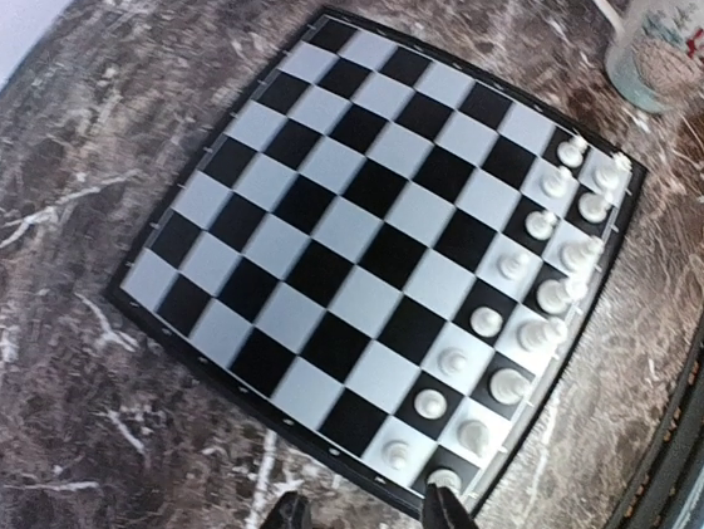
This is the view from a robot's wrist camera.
Straight-line distance, the patterned mug at x=675, y=32 to the board at x=382, y=216: 23.6 cm.
Seen from the camera, the board at x=382, y=216 lies at a depth of 26.0 cm.
Straight-line distance, the surface at x=161, y=285 to the surface at x=621, y=9: 46.4 cm.
